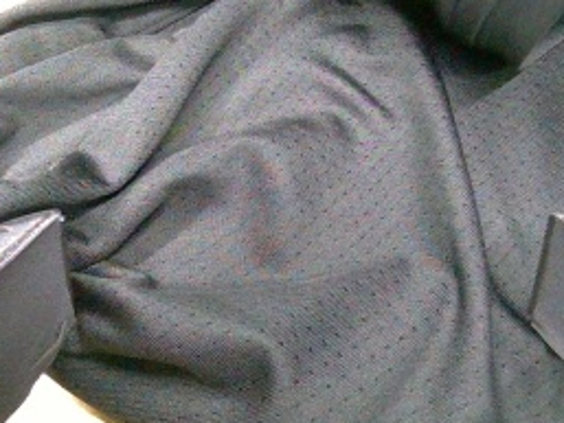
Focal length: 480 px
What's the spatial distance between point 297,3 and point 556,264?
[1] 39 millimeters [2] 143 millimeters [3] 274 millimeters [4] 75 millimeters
4
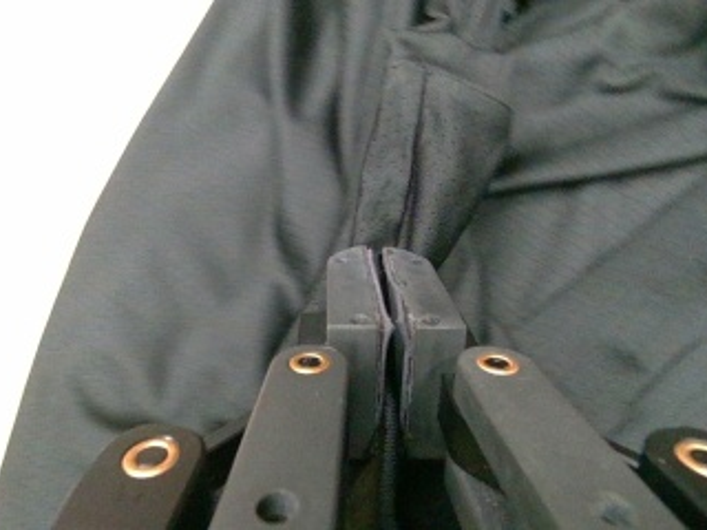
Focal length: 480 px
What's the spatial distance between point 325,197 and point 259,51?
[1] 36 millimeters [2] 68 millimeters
2
